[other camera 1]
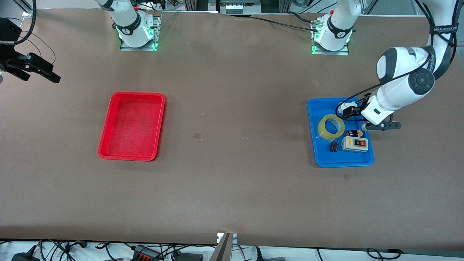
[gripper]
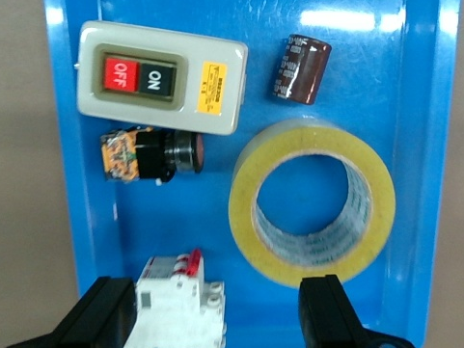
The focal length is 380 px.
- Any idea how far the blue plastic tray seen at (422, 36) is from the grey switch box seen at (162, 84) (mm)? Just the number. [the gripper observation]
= 175
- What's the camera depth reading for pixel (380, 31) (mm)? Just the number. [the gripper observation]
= 256
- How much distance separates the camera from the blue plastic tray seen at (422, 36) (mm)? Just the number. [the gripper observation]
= 242
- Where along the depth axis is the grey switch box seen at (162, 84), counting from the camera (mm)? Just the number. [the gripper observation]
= 220
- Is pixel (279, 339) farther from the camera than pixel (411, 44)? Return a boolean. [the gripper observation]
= true
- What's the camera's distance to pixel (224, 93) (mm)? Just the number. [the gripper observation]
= 223
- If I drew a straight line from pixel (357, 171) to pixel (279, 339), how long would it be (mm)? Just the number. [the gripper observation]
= 164
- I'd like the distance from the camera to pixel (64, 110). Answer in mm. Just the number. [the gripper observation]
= 249
